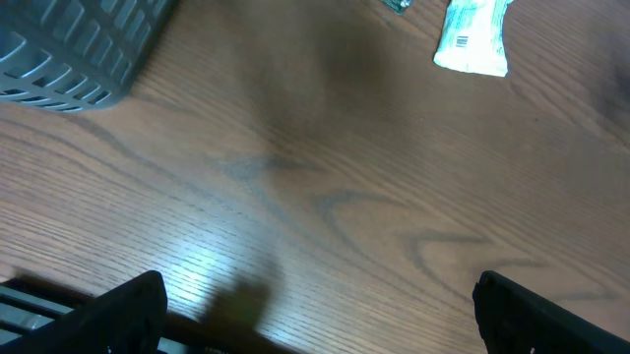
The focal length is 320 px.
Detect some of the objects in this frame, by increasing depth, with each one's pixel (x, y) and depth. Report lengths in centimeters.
gray plastic basket: [56, 55]; 17.6 cm
white plastic packet: [472, 41]; 35.1 cm

